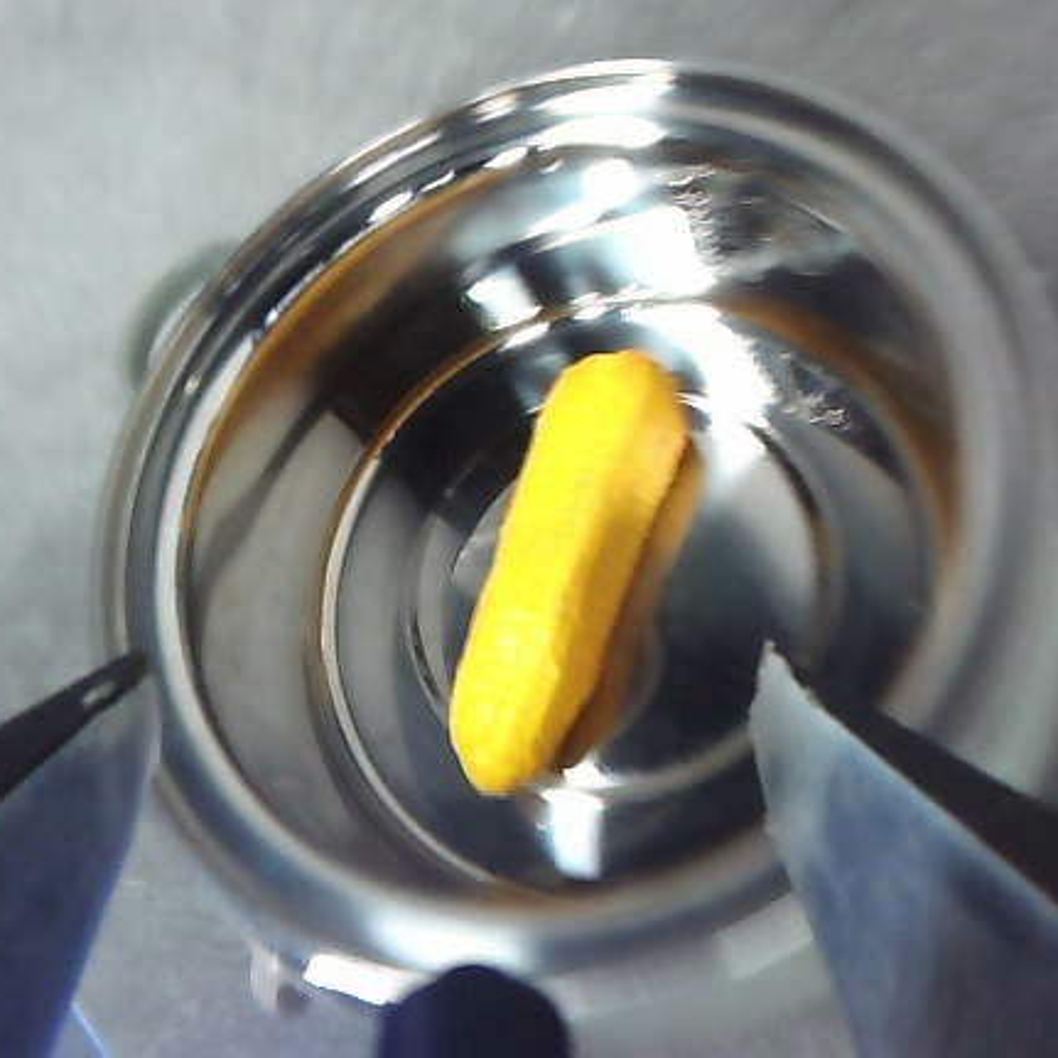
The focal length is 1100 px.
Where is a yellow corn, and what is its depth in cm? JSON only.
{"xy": [573, 570], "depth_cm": 30.1}
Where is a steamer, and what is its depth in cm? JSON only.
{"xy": [219, 371], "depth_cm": 32.6}
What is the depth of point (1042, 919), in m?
0.080
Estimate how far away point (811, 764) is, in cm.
11.4
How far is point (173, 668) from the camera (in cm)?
28.4
